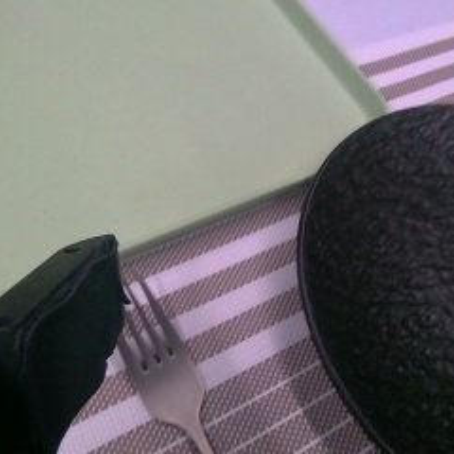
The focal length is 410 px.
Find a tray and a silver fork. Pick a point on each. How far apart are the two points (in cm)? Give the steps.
Tray: pixel (72, 120), depth ≈ 22.2 cm
Silver fork: pixel (161, 367), depth ≈ 16.9 cm
Difference in the image plane ≈ 13.1 cm
Depth difference = 22.2 - 16.9 = 5.3 cm
Distance = √(difference in the image plane² + depth difference²) = √(13.1² + 5.3²) = 14.1 cm
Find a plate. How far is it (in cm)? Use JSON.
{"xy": [445, 174], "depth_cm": 22.5}
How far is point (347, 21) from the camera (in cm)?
29.9
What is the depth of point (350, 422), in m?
0.169
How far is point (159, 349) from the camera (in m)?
0.172
